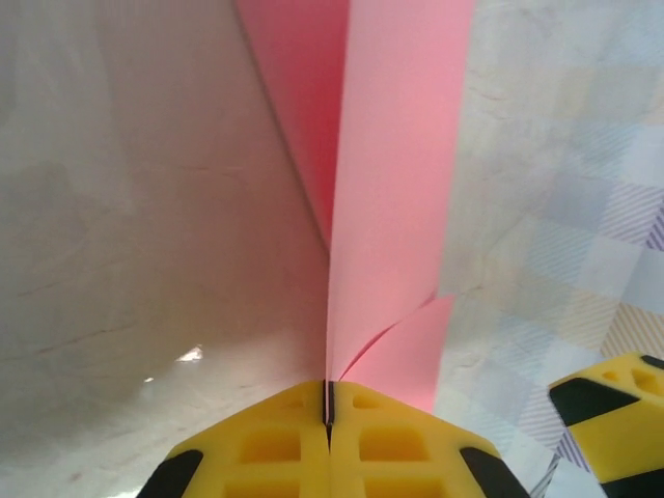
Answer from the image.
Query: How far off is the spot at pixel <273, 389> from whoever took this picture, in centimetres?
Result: About 11.6 cm.
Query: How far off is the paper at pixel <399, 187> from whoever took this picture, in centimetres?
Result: About 12.6 cm.
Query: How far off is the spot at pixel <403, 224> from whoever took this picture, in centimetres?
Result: About 13.4 cm.
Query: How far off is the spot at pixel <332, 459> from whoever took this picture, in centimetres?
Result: About 6.0 cm.
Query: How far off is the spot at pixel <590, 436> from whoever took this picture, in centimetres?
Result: About 15.4 cm.
